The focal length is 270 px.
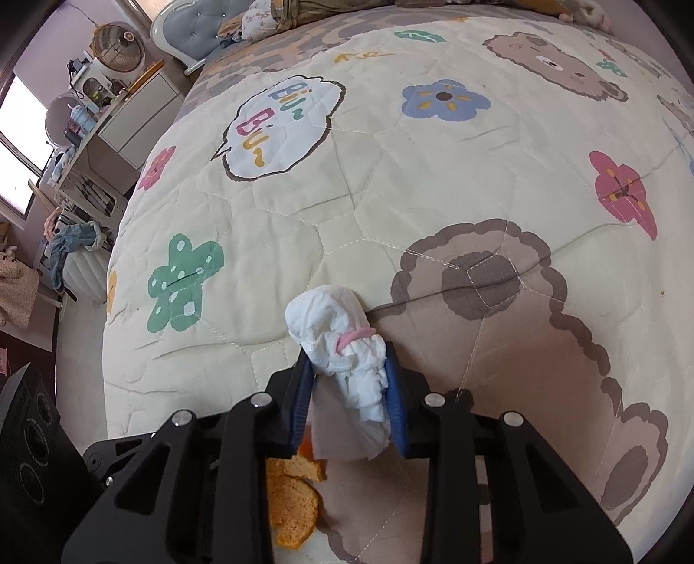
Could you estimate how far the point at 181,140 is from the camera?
11.06 inches

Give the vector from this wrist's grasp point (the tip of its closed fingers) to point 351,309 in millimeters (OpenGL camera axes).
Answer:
(0, 24, 9)

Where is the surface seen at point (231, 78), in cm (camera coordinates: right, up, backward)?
(-28.9, 50.1, -46.5)

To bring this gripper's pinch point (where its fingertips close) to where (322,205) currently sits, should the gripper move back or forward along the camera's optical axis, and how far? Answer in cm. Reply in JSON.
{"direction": "forward", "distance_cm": 4.6}

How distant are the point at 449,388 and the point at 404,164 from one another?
14.3 centimetres

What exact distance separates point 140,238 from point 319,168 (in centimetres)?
22.1

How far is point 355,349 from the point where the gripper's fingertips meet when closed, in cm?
2.3

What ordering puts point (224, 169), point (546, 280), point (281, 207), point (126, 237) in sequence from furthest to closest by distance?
point (126, 237)
point (224, 169)
point (281, 207)
point (546, 280)

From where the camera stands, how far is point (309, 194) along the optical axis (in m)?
0.18

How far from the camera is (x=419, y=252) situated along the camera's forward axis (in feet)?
0.46

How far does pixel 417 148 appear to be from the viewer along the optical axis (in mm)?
171

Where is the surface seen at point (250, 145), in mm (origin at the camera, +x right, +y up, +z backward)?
(-98, 137, -230)

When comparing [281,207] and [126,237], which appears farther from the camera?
[126,237]

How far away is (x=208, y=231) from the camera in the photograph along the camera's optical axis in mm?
199

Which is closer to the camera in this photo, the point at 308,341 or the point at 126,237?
the point at 308,341

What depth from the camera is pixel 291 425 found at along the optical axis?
0.07 meters

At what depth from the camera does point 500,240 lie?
0.13 m

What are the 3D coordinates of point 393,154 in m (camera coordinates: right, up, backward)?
(0.032, 0.092, -0.175)

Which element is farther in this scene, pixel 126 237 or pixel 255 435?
pixel 126 237

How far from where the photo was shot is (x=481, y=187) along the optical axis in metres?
0.14

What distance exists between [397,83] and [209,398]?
0.32 meters

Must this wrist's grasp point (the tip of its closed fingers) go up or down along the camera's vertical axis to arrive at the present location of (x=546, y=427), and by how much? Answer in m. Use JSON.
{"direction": "down", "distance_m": 0.032}

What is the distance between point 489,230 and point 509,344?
64 millimetres

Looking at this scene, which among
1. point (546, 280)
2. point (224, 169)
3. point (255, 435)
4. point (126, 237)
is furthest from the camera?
point (126, 237)

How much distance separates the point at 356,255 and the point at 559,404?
0.14 m

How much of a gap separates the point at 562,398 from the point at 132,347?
0.31 m

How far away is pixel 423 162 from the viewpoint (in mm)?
165
